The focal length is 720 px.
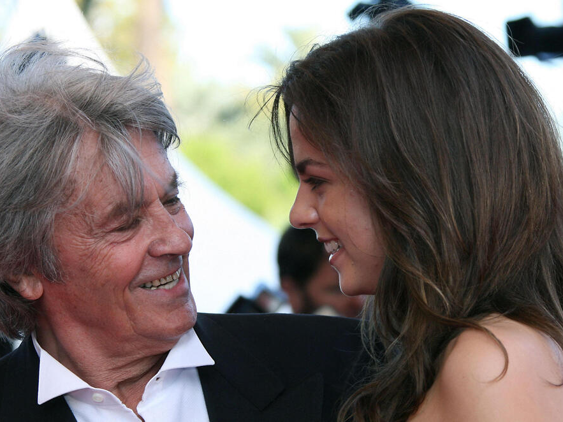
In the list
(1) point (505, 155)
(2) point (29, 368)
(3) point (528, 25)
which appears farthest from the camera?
(3) point (528, 25)

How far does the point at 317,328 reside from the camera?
2236mm

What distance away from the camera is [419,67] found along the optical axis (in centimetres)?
173

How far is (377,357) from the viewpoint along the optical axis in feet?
6.87

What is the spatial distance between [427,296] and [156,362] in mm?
861

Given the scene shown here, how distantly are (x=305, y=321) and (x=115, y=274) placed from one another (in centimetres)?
64

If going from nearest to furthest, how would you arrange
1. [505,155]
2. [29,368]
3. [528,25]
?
[505,155] < [29,368] < [528,25]

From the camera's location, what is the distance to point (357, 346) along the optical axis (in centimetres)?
224

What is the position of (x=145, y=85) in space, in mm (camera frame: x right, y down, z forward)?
(-410, -378, 2158)

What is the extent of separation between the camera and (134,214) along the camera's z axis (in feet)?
6.47

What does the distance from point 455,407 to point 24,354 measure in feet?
4.10

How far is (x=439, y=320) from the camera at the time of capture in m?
1.64

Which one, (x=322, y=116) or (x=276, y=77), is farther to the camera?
(x=276, y=77)

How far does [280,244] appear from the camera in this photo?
445cm

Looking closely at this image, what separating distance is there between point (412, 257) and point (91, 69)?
1109 mm

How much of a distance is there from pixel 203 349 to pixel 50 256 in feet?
1.65

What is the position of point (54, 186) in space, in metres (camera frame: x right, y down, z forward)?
(-0.62, -0.07, 1.94)

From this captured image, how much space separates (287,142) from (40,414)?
1016mm

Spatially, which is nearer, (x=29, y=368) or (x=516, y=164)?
(x=516, y=164)

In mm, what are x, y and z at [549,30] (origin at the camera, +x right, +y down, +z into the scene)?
(1130, -761, 3029)

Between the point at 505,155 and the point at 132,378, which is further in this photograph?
the point at 132,378

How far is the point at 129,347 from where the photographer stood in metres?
2.01

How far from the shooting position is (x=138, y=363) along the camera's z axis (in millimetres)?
2068
